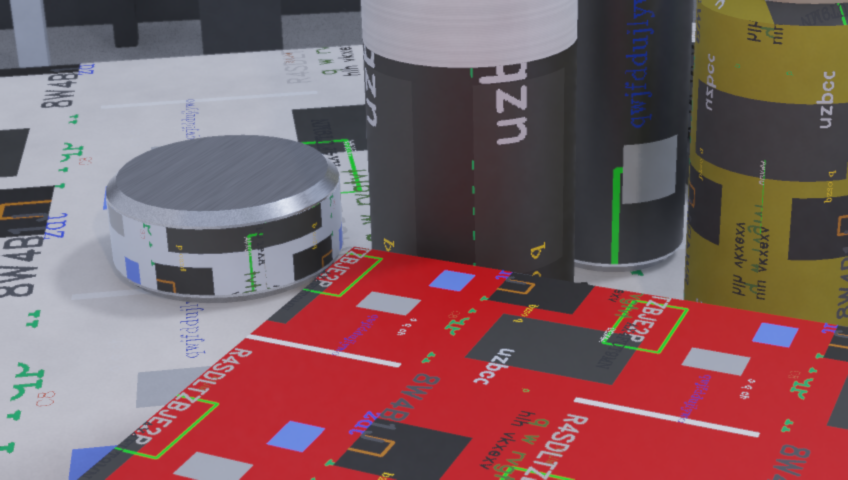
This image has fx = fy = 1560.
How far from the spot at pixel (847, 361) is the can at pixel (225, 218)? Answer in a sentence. I'd say 24.0 centimetres.
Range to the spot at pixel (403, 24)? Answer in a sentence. I'd say 41.0 centimetres.
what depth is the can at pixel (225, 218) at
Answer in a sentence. That's 53.2 centimetres.
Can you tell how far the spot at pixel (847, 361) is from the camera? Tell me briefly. 36.3 centimetres, roughly.
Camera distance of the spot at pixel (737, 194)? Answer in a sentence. It's 44.8 centimetres away.
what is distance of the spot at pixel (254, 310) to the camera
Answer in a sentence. That's 54.0 centimetres.
